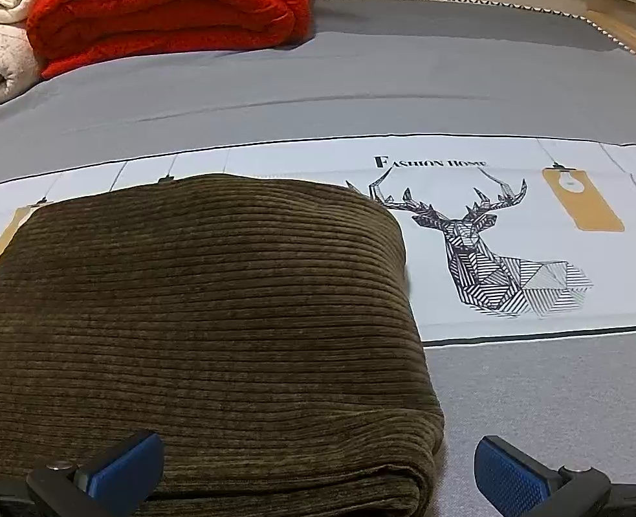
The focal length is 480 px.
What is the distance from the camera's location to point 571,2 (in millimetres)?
1217

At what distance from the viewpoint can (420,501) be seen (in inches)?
7.73

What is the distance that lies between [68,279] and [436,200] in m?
0.34

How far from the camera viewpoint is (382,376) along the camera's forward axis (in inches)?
10.01

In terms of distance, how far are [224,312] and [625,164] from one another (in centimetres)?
53.5

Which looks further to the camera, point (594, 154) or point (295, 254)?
point (594, 154)

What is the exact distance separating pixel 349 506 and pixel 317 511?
14 mm

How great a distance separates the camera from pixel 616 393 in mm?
282

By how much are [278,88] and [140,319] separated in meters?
0.53

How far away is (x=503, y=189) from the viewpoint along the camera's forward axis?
0.48 metres

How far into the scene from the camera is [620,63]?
2.858ft

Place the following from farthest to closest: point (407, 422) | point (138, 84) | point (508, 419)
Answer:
point (138, 84)
point (508, 419)
point (407, 422)

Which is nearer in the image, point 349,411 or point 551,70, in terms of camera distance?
point 349,411

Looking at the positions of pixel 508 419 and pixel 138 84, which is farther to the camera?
pixel 138 84

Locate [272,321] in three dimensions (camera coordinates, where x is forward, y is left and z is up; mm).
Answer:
(275, 26, -36)

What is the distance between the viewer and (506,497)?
0.10 metres

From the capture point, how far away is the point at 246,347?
0.883ft

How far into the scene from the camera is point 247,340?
0.27 meters

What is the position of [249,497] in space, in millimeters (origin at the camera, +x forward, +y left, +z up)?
(193, 31, -105)

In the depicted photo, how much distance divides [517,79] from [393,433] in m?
0.73

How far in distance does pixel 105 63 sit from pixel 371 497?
0.98 meters

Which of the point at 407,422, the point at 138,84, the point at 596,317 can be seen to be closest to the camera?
the point at 407,422

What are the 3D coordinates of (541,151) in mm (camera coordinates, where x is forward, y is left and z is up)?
(544, -272, 139)
